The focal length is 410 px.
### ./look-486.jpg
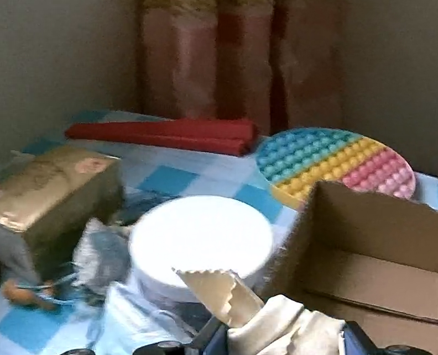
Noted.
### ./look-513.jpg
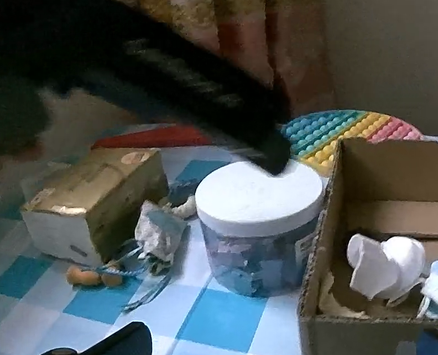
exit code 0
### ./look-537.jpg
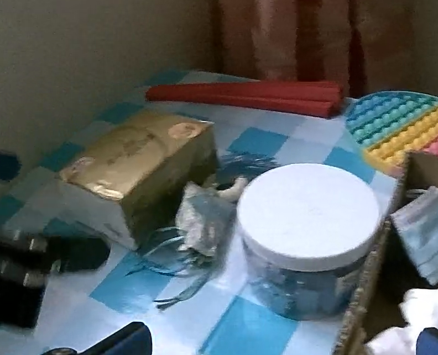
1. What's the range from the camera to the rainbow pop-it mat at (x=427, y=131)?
About 44.1 cm from the camera.
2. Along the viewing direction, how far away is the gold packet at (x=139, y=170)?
It's 34.4 cm away.
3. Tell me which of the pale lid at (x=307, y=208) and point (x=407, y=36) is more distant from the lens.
My answer is point (x=407, y=36).
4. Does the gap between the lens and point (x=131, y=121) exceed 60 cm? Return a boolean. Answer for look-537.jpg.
False
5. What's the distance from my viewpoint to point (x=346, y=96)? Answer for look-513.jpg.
Estimated at 119.0 cm.
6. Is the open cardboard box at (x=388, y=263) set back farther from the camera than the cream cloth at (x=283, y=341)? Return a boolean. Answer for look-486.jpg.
True
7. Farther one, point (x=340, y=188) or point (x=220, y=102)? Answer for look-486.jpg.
Point (x=220, y=102) is more distant.
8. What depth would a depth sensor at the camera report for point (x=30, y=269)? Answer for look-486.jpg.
About 31.3 cm from the camera.
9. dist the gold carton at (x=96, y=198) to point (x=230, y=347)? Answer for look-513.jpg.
It's about 17.6 cm.
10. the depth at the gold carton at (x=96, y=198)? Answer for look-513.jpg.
Approximately 35.2 cm.
